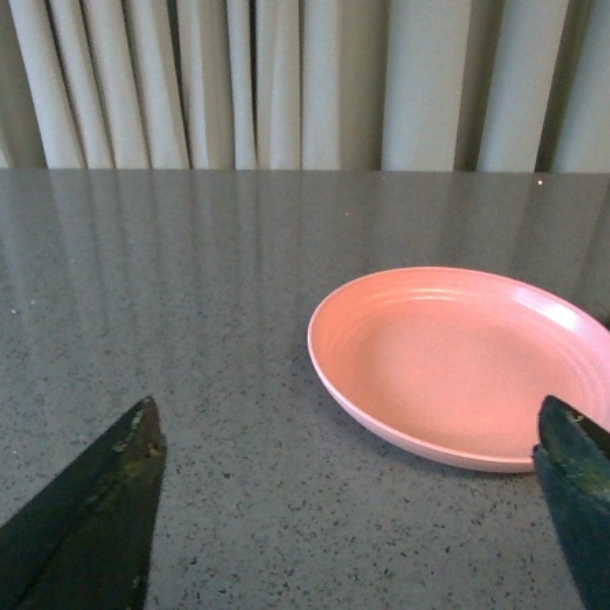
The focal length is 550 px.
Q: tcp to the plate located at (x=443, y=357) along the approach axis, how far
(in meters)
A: 0.216 m
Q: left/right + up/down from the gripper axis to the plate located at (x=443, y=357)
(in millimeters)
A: right 95 mm, down 152 mm
